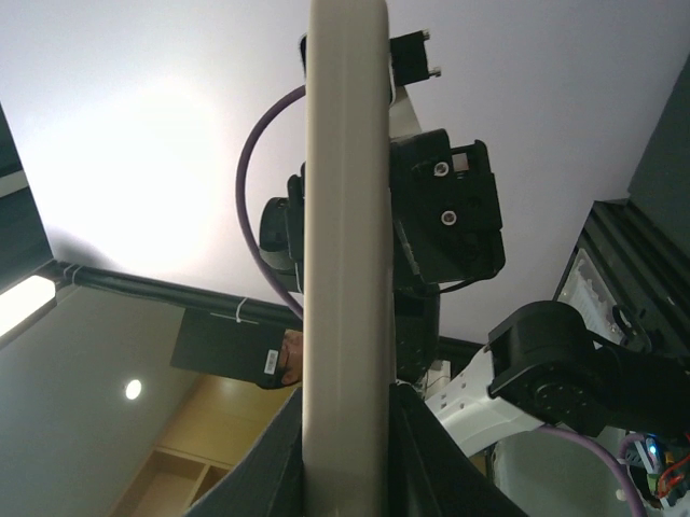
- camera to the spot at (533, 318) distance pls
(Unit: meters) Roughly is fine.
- Roughly 0.34 meters
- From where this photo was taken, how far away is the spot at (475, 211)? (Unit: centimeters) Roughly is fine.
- Roughly 19 centimeters
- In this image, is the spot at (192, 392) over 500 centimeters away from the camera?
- Nope
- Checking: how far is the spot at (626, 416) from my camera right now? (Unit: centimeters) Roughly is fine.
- Roughly 31 centimeters
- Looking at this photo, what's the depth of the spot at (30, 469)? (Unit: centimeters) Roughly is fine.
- Roughly 254 centimeters
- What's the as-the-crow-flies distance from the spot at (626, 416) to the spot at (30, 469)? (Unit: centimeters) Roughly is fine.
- Roughly 327 centimeters
